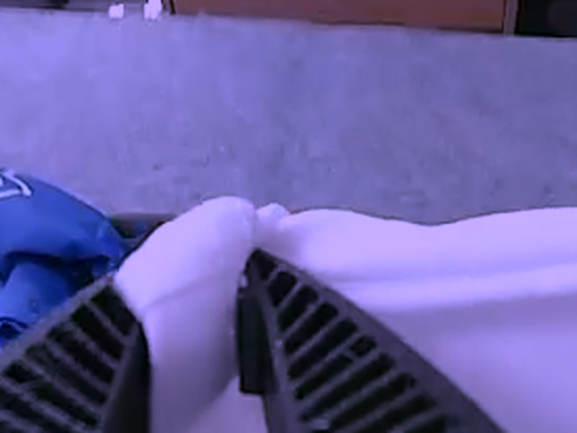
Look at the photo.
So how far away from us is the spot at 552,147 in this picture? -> 0.520 m
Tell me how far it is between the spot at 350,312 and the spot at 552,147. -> 0.430 m
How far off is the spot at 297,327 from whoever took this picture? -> 0.113 m
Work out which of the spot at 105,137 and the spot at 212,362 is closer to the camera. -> The spot at 212,362
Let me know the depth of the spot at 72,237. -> 0.403 m
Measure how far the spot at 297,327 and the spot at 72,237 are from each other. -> 0.304 m
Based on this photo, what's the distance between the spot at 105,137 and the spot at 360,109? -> 0.148 m
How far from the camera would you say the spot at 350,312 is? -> 0.115 m
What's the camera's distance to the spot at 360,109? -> 0.547 m
